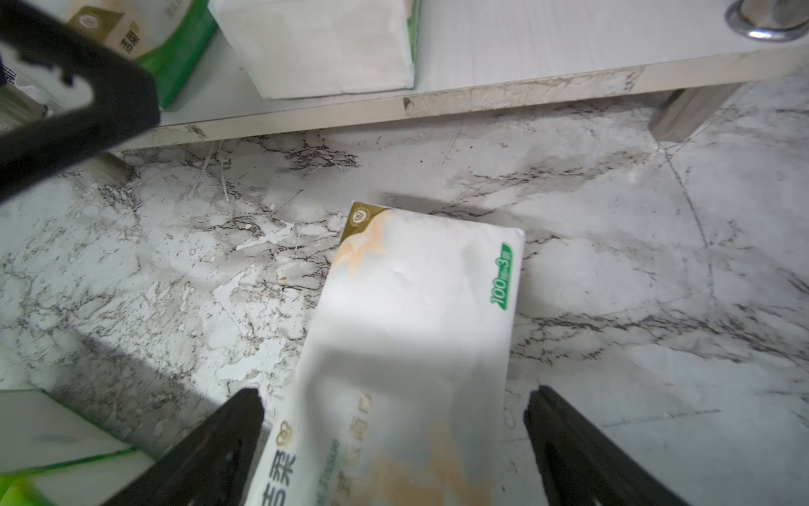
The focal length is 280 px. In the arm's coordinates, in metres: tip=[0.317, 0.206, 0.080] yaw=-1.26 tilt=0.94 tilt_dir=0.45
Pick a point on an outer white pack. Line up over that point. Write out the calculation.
Outer white pack: at (392, 413)
Going straight down, the gripper lands at: (401, 406)
Gap right in the image ≈ -0.003 m
Gap up in the image ≈ -0.002 m
Image right, in the arm's axes = (cos(yaw), sin(yaw)) = (cos(-1.26), sin(-1.26)) = (0.306, -0.952)
Image up, in the arm's axes = (-sin(yaw), cos(yaw)) = (0.952, 0.306)
Move = gap right × image right + gap up × image up = -0.003 × (0.306, -0.952) + (-0.002) × (0.952, 0.306) = (-0.003, 0.002) m
Target = tip + move = (0.317, 0.206) + (-0.003, 0.002) = (0.314, 0.208) m
Distance to move = √((-0.003)² + 0.002²) = 0.004 m
Lined up before the move (within 0.02 m)? 0.004 < 0.02, so yes
